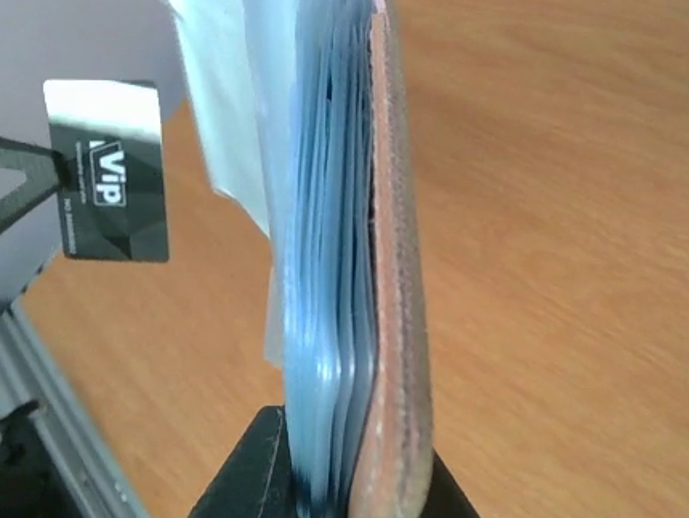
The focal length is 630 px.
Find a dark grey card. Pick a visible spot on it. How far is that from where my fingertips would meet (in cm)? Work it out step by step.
Where the fingertips would meet: pixel (332, 438), depth: about 9.5 cm
Dark grey card: pixel (103, 122), depth: about 28.4 cm
Ahead = object depth - fingertip depth = 28.4 - 9.5 = 18.9 cm
Right of the fingertips: about -10.2 cm
Down from the fingertips: about -7.6 cm
Straight-line distance = sqrt(ahead^2 + right^2 + down^2) = sqrt(18.9^2 + (-10.2)^2 + (-7.6)^2) = 22.8 cm
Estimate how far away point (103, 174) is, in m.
0.290
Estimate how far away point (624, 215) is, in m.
0.431
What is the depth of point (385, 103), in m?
0.076
